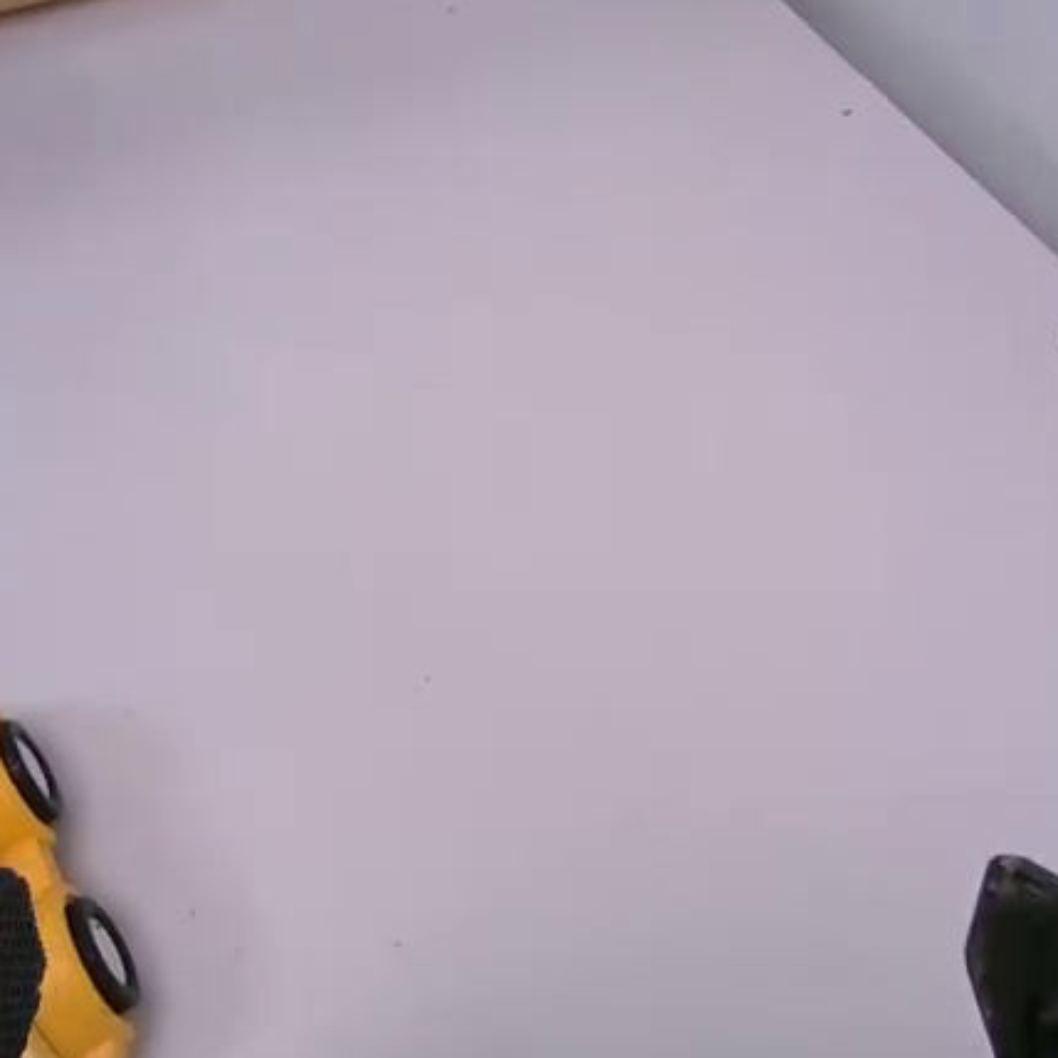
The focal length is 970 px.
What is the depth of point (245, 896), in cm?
23.2
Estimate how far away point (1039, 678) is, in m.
0.267
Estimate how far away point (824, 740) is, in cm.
25.6
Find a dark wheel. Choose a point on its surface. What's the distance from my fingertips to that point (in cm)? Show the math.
Where the fingertips would meet: at (501, 918), depth ≈ 9.5 cm
Dark wheel: at (100, 945), depth ≈ 20.9 cm
Ahead = object depth - fingertip depth = 20.9 - 9.5 = 11.4 cm
Right of the fingertips ≈ -8.6 cm
Down from the fingertips ≈ 4.8 cm
Straight-line distance = √(ahead² + right² + down²) = √(11.4² + (-8.6)² + 4.8²) = 15.1 cm
